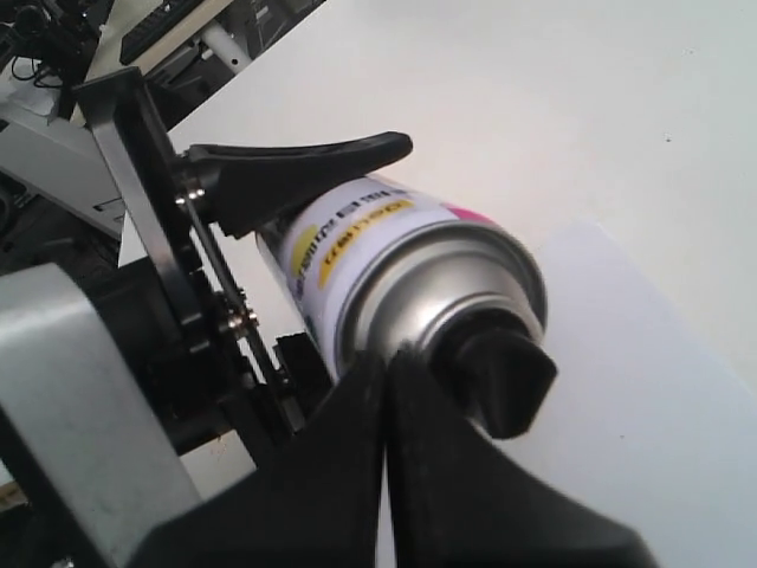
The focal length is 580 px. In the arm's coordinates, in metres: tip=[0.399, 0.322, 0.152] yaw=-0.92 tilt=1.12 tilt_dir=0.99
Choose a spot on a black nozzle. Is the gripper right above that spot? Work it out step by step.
Black nozzle: at (503, 370)
Going straight down, the gripper lands at: (616, 566)
Gap right in the image ≈ 0.024 m, ignoring height (the point only appears left of the landing spot because of the viewpoint)
Gap up in the image ≈ 0.008 m
Image right, in the arm's axes = (cos(yaw), sin(yaw)) = (cos(-0.92), sin(-0.92)) = (0.606, -0.796)
Image up, in the arm's axes = (-sin(yaw), cos(yaw)) = (0.796, 0.606)
Move = gap right · image right + gap up · image up = 0.024 · (0.606, -0.796) + 0.008 · (0.796, 0.606) = (0.021, -0.014) m
New position = tip + move = (0.399, 0.322) + (0.021, -0.014) = (0.420, 0.308) m
Length of the move = √(0.021² + (-0.014)²) = 0.025 m
Lined up (within 0.02 m)? 0.025 ≥ 0.02, so no
